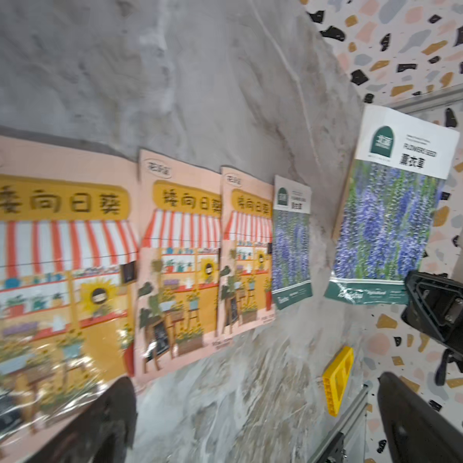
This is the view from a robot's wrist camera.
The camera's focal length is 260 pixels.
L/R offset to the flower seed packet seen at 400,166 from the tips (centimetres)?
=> Right 14.3 centimetres
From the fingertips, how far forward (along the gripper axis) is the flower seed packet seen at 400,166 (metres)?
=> Approx. 0.203 metres
